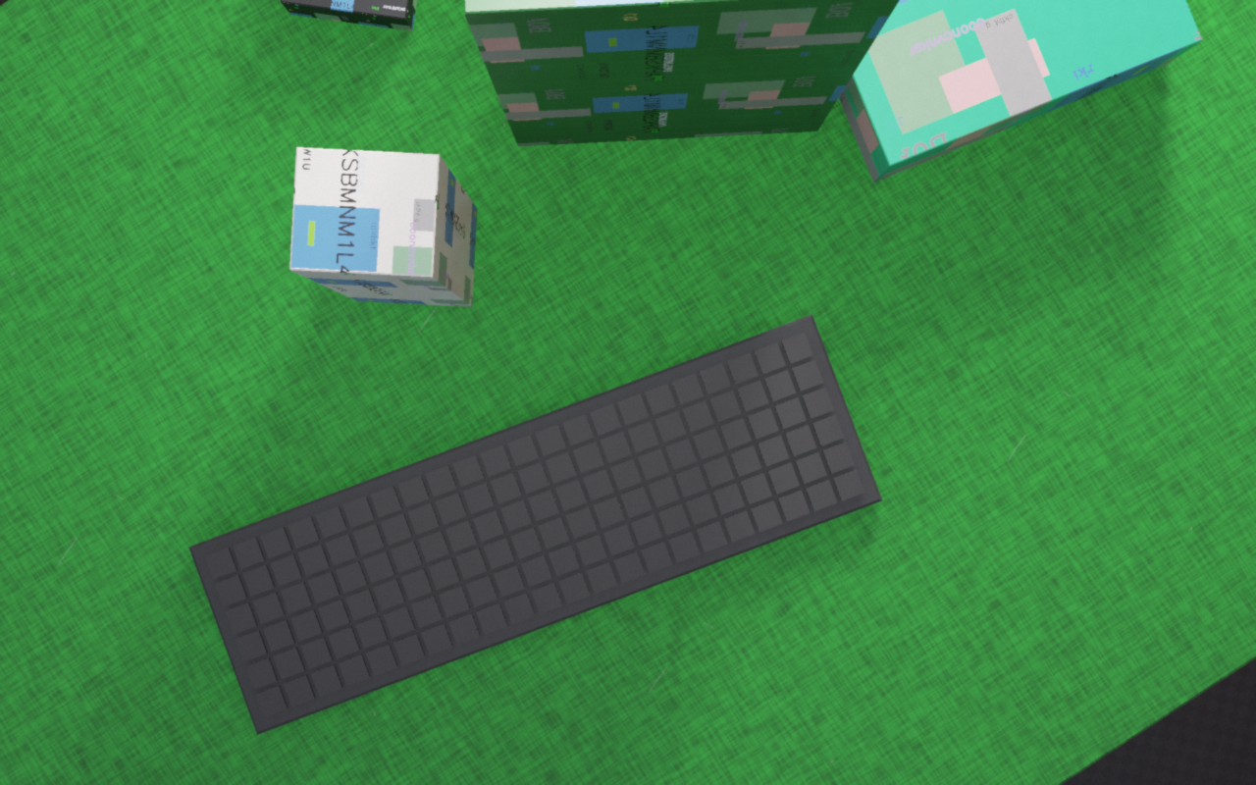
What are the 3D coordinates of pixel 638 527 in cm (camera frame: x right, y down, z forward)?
(0.7, 8.7, 94.4)

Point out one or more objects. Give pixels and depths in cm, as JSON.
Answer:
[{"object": "keyboard", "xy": [535, 524], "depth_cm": 94.7}]

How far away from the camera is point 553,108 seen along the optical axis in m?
0.86

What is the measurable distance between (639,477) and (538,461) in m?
0.07

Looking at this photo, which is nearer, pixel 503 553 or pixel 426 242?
pixel 426 242

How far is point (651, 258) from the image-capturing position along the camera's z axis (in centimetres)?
96.5

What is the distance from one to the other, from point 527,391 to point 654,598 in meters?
0.16

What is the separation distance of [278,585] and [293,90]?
12.85 inches

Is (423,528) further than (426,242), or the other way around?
(423,528)

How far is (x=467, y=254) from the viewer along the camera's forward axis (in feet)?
3.03

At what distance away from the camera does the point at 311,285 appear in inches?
37.99

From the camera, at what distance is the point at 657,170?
0.97 meters

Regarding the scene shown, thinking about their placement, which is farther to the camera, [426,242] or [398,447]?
[398,447]

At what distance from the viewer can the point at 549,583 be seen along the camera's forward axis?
0.95 metres

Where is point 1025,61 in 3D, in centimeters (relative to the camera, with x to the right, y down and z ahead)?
(24.7, -20.6, 90.6)

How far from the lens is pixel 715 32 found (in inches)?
27.94

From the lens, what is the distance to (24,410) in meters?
0.96

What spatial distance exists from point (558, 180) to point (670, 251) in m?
0.09
